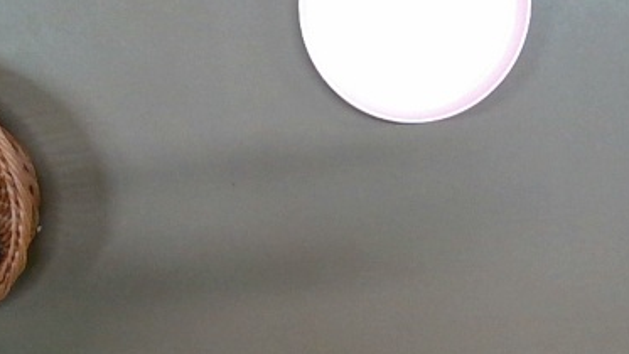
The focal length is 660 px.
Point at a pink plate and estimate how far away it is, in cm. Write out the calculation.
Pixel: (415, 0)
Edges: (297, 2), (530, 2)
Size in the image = 530 − 297 = 233 px
Physical size ≈ 19.8 cm
Distance = focal length × physical size / size in the image = 660 × 19.8 / 233 = 56.1 cm
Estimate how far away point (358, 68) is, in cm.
57.9
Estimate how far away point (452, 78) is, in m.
0.577
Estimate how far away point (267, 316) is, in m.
0.652
